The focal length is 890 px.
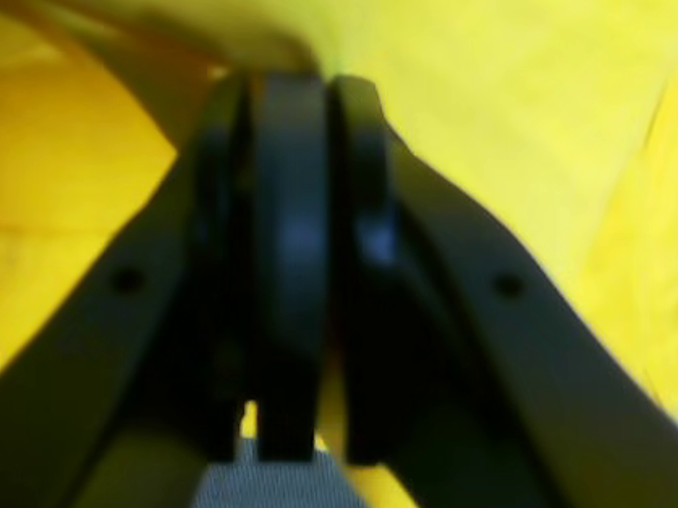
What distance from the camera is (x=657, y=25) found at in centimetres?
17.9

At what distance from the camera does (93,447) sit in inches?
2.54

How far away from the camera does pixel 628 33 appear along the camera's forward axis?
0.178 metres

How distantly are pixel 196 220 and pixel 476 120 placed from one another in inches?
3.83

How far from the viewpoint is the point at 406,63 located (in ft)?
0.550

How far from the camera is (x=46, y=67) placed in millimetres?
161

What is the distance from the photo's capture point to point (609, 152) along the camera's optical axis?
188 millimetres

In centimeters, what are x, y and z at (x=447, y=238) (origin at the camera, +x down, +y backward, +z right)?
(-0.2, -8.8, 1.1)

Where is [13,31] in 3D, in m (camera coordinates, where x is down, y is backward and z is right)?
(-0.040, -0.157, -0.059)

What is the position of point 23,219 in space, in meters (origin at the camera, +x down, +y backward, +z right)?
(-0.007, -0.169, -0.061)

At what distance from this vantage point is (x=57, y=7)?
152 mm

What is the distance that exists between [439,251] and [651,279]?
0.497 feet

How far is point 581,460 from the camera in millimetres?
64

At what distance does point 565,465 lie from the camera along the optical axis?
6.4cm
